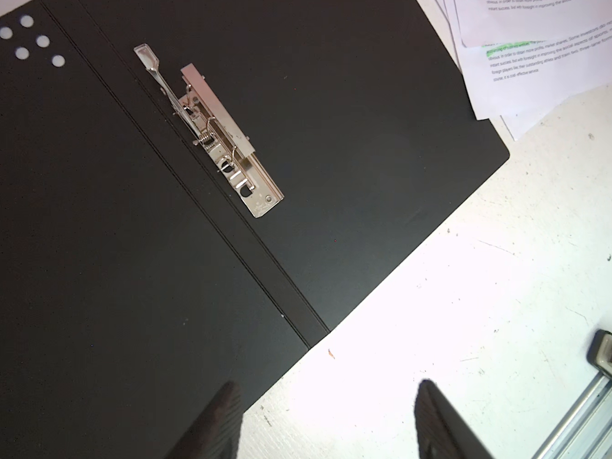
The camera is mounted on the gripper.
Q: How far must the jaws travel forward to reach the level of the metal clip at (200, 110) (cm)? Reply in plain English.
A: Around 18.8 cm forward.
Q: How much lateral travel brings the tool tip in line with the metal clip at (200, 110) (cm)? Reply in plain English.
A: It's 9.1 cm to the left.
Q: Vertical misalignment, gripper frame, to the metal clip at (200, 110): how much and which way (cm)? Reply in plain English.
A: 5.8 cm up relative to the gripper axis.
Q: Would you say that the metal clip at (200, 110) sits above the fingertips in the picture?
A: Yes.
